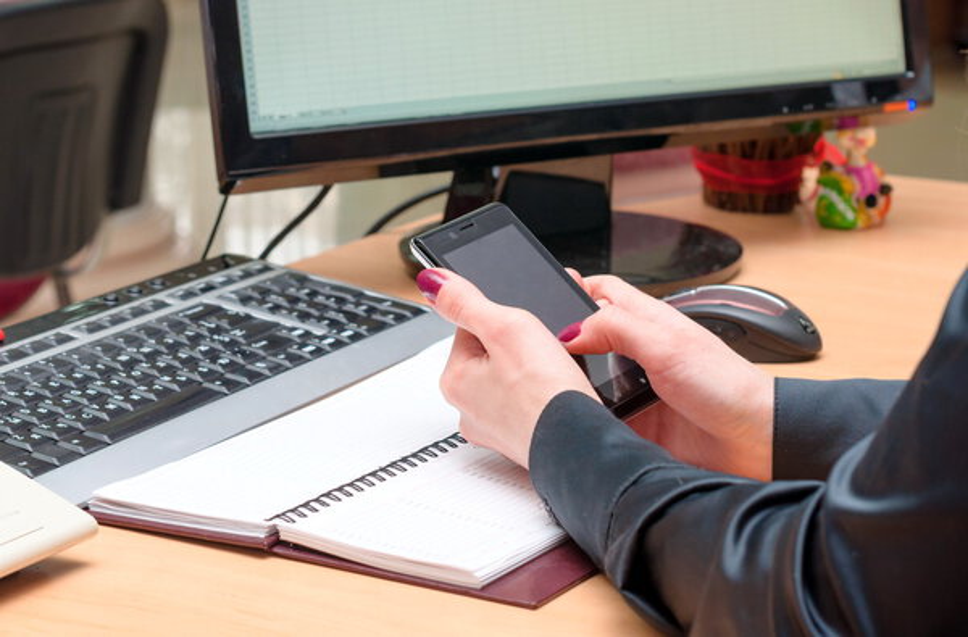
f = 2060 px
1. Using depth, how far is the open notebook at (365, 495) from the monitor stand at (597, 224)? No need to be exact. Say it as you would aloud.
five hundred thirty-four millimetres
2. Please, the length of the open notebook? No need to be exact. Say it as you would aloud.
two hundred fifty-three millimetres
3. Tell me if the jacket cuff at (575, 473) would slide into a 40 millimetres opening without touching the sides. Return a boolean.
false
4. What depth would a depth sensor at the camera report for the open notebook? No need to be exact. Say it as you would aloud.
one thousand forty-three millimetres
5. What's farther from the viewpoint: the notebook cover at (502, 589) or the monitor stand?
the monitor stand
